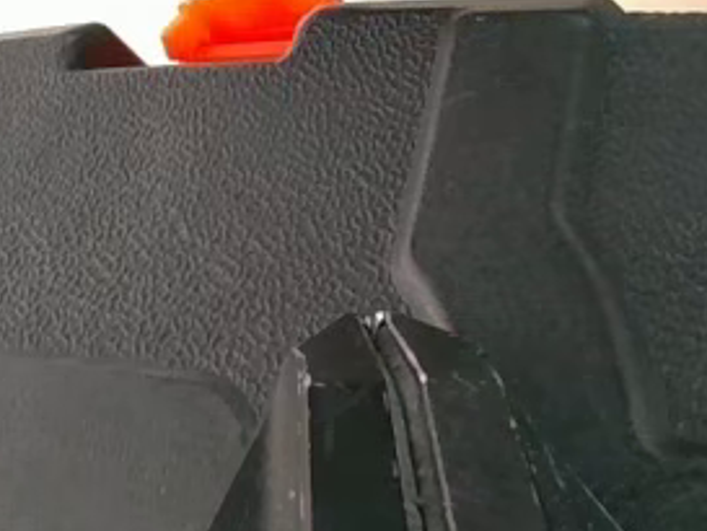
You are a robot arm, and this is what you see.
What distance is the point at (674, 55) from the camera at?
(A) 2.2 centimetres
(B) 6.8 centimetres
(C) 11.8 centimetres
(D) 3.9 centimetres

C

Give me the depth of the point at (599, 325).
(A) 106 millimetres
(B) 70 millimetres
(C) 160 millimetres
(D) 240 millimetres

A

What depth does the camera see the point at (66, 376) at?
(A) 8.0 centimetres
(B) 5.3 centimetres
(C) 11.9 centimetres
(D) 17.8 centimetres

C

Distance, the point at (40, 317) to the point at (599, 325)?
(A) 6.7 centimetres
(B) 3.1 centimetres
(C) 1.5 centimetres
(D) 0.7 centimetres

A

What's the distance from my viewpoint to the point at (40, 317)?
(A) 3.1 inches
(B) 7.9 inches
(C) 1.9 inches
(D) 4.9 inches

D

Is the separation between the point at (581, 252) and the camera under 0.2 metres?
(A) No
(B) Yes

B

